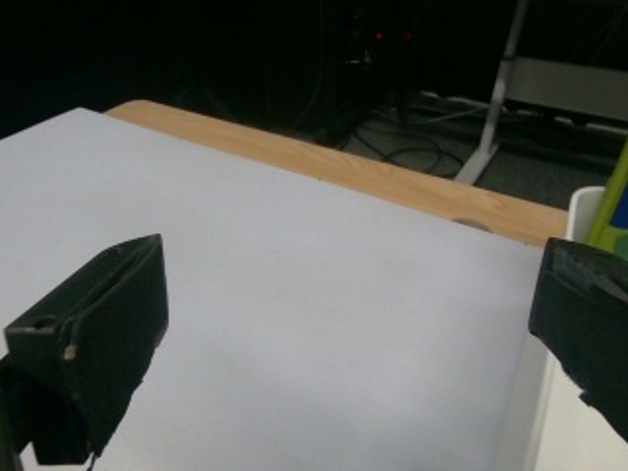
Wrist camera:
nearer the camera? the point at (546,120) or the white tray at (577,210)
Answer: the white tray at (577,210)
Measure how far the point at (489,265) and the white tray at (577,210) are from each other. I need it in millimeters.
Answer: 97 mm
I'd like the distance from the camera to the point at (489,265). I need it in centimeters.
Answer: 34.0 cm
